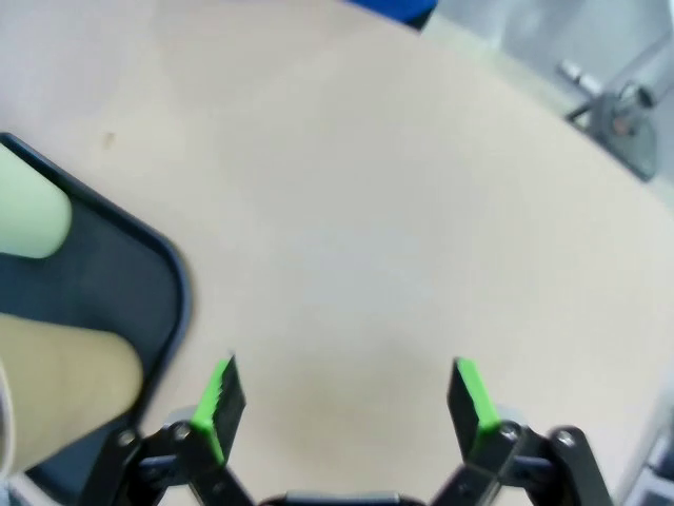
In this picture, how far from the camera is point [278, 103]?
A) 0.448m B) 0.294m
B

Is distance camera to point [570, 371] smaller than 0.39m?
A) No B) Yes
B

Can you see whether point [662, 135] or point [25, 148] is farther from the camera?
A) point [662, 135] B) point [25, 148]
A

